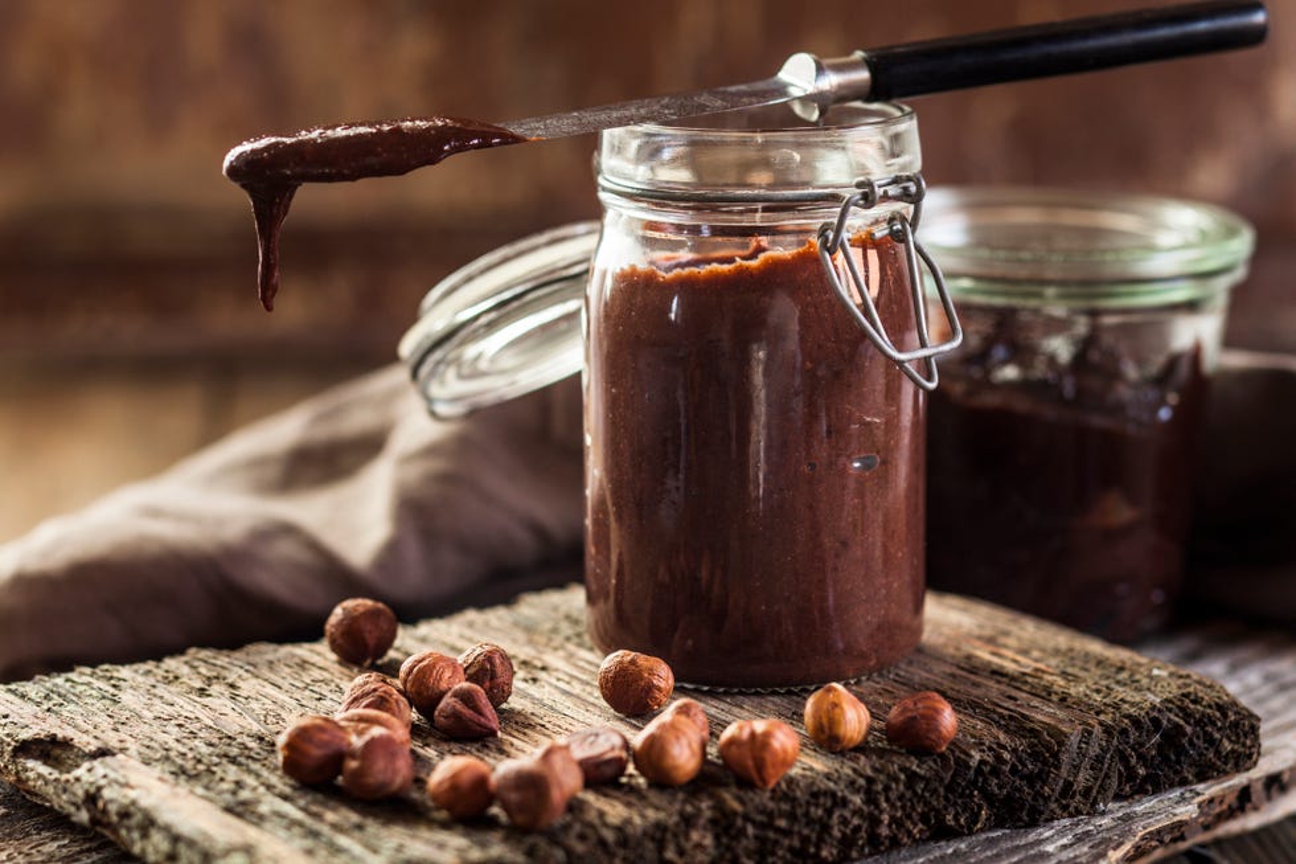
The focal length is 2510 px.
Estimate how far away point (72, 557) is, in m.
0.655
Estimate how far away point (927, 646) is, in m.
0.582
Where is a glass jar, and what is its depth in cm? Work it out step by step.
Pixel: (726, 387)
Edges: (683, 129), (782, 684)
Apparent span = sqrt((782 - 683)**2 + (684 - 129)**2) = 564 px
Real span ~ 12.2 cm
Distance = focal length * real span / apparent span = 2510 * 12.2 / 564 = 54.3 cm
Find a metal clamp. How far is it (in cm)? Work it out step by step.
Pixel: (911, 253)
Edges: (864, 179), (925, 388)
Apparent span = sqrt((925 - 864)**2 + (388 - 179)**2) = 218 px
Real span ~ 4.6 cm
Distance = focal length * real span / apparent span = 2510 * 4.6 / 218 = 53.0 cm
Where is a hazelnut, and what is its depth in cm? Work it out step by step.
Pixel: (759, 750)
Edges: (720, 746), (798, 753)
Apparent span = sqrt((798 - 720)**2 + (753 - 746)**2) = 78 px
Real span ~ 1.6 cm
Distance = focal length * real span / apparent span = 2510 * 1.6 / 78 = 51.5 cm
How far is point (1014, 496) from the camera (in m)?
0.636
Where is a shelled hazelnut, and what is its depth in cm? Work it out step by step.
Pixel: (537, 787)
Edges: (504, 811), (574, 760)
Apparent span = sqrt((574 - 504)**2 + (811 - 760)**2) = 87 px
Real span ~ 1.7 cm
Distance = focal length * real span / apparent span = 2510 * 1.7 / 87 = 49.0 cm
